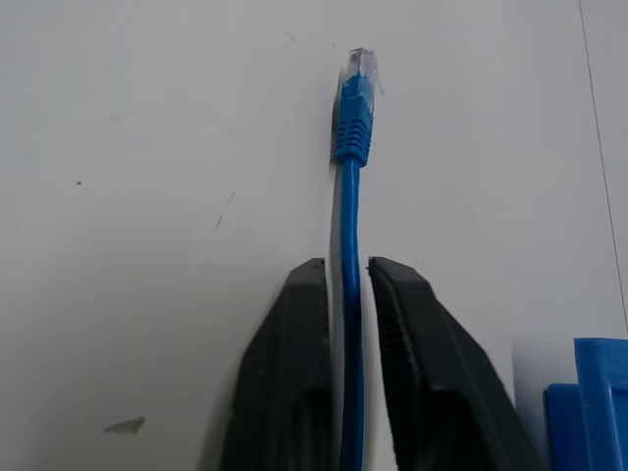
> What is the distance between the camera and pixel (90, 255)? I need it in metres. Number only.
0.077
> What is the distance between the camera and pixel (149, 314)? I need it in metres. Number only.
0.080
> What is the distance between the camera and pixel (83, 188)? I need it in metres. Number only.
0.079
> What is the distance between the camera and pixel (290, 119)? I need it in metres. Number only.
0.112
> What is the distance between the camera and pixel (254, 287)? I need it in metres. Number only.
0.093
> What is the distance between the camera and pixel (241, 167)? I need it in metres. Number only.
0.099
